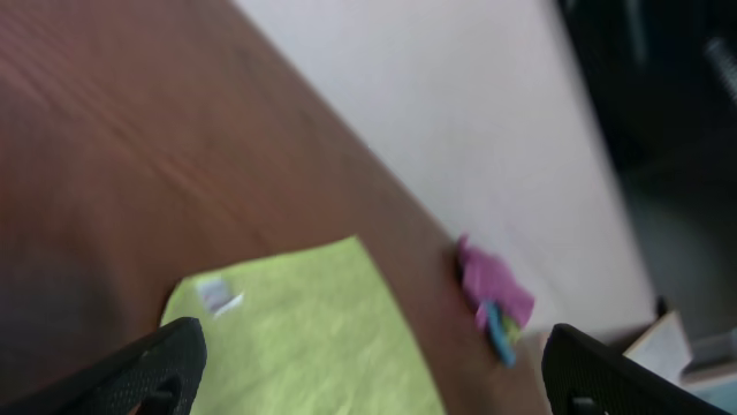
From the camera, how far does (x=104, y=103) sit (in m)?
0.260

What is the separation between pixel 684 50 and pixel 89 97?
0.869 m

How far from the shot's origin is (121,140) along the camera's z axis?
25.8cm

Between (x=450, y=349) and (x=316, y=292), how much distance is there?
0.304 meters

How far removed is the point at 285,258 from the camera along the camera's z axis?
0.344 metres

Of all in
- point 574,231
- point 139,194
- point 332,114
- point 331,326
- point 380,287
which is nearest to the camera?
point 139,194

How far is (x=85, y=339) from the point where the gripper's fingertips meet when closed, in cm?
17.4

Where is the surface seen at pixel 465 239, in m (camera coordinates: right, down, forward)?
(0.225, 0.074, 0.893)

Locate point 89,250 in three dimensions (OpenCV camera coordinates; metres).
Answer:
(-0.158, 0.024, 0.208)

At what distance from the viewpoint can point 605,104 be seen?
0.709 metres

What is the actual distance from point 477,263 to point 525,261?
1.022 ft

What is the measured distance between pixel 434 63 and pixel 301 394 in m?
0.541

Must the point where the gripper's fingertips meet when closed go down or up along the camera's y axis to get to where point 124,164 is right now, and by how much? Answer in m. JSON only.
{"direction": "up", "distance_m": 0.063}

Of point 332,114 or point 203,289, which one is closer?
point 203,289

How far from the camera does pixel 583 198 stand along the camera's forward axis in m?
0.862

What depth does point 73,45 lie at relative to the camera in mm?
261

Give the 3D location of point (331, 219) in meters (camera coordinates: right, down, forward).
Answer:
(-0.048, 0.014, 0.450)

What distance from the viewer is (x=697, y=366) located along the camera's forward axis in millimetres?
1131

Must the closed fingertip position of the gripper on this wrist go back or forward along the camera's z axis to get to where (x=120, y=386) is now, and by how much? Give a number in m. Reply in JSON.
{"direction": "back", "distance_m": 0.030}

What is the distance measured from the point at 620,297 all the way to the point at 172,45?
50.79 inches

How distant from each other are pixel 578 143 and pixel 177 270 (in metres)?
0.777

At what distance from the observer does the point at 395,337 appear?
446 mm

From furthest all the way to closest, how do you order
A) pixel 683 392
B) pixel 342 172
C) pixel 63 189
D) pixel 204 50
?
pixel 342 172, pixel 204 50, pixel 63 189, pixel 683 392

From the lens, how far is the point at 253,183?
14.12 inches

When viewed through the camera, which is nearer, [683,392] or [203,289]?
[683,392]

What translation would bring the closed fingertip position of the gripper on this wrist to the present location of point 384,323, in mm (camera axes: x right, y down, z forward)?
(16, 101, 342)
